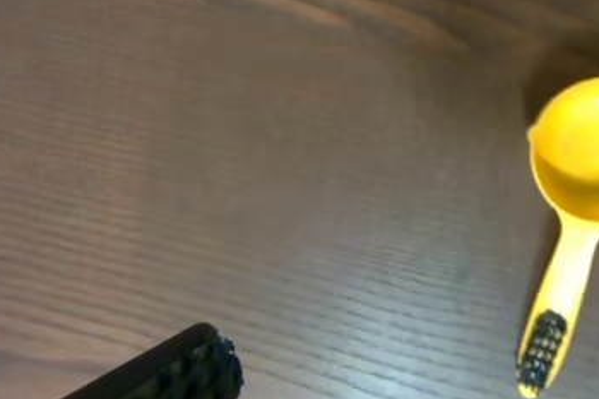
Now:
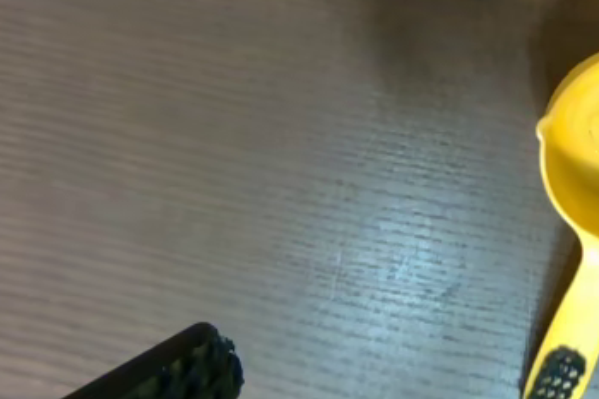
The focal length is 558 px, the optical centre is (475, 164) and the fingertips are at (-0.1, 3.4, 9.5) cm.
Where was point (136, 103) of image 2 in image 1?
[234, 124]
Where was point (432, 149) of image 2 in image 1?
[450, 161]
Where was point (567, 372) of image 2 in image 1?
[553, 334]
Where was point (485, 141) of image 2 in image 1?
[489, 154]
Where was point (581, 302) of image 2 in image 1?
[561, 270]
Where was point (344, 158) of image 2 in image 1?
[386, 167]
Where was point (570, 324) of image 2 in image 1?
[553, 291]
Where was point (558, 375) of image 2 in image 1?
[546, 337]
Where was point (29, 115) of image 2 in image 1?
[153, 132]
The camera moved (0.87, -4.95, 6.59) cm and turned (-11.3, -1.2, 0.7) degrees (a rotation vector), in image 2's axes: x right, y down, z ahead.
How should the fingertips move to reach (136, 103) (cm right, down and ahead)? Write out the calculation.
Same point in image 1: (234, 124)
Lens distortion: small
With the camera's turn undone = (234, 124) rotated by (11.3, 1.2, -0.7) degrees = (239, 14)
Parallax in x = 239 − 136 = 103 px
Pixels from centre = 239 − 475 = -236 px
Depth = (focal length × move right − pixels from centre × move ahead) / parallax = (558 × 0.87 − (-236) × 6.59) / 103 = (485.46 − (-1555.24)) / 103 = 2040.7 / 103 = 19.8 cm
Right of the camera ≈ -12.2 cm
Down from the camera ≈ -2.2 cm
From the fingertips = (right, down, depth) − fingertips = (-12.2, -2.2, 19.8) − (-0.1, 3.4, 9.5) = (-12.1, -5.6, 10.3) cm
Would closing now pinch that exact spot? no
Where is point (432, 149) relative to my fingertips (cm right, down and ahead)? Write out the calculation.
Same point in image 1: (450, 161)
Lens distortion: small
With the camera's turn undone = (450, 161) rotated by (11.3, 1.2, -0.7) degrees = (461, 50)
Parallax in y = 50 − 149 = -99 px
Pixels from centre = 50 − 164 = -114 px
Depth = (focal length × move down − pixels from centre × move ahead) / parallax = (558 × (-4.95) − (-114) × 6.59) / (-99) = (-2762.1 − (-751.26)) / (-99) = -2010.84 / (-99) = 20.3 cm
Right of the camera = (x − centre x) × depth / focal length = (432 − 475) × 20.3 / 558 = -1.6 cm
Down from the camera = (y − centre y) × depth / focal length = (149 − 164) × 20.3 / 558 = -0.5 cm
From the fingertips = (right, down, depth) − fingertips = (-1.6, -0.5, 20.3) − (-0.1, 3.4, 9.5) = (-1.5, -3.9, 10.8) cm
Would closing now pinch that exact spot? no
